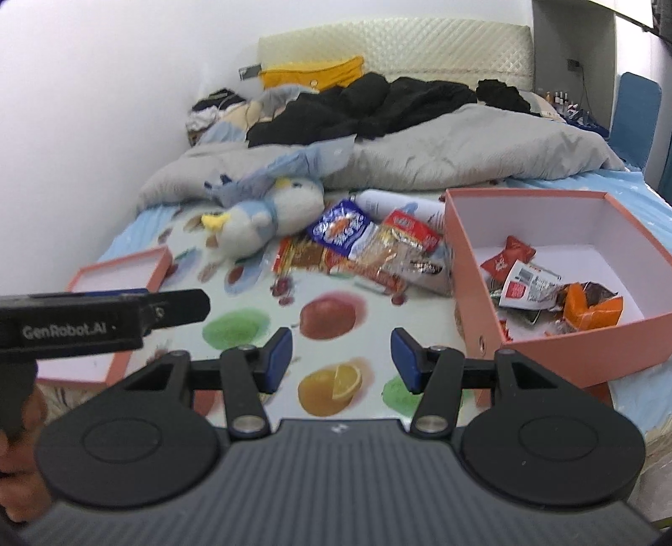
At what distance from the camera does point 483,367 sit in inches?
3.29

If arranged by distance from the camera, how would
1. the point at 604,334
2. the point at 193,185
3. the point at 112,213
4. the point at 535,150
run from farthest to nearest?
the point at 112,213
the point at 193,185
the point at 535,150
the point at 604,334

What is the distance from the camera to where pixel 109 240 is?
1.14 m

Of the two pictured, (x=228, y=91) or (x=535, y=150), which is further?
(x=228, y=91)

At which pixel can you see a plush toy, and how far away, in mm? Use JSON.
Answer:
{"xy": [269, 210], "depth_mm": 561}

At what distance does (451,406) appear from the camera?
2.42 inches

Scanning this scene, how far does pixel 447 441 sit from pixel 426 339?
356 millimetres

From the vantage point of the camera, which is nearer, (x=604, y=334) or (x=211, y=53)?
(x=604, y=334)

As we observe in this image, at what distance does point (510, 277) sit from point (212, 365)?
42.5 cm

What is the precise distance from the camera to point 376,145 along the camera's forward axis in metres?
0.73

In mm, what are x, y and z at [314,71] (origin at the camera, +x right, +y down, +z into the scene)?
(-159, -1146, 1636)

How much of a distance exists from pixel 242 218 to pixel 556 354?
0.51 m

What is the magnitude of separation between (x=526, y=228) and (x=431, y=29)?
5.651 ft

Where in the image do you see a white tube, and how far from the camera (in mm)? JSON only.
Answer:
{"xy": [403, 206], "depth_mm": 569}

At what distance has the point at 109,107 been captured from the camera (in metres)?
1.04

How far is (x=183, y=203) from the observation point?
0.85 m

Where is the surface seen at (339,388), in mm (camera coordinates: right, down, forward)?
(-2, 150, 343)

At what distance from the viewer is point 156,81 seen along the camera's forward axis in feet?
4.45

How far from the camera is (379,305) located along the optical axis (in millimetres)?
450

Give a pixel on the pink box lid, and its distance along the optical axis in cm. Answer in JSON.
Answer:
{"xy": [122, 273], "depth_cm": 59.2}
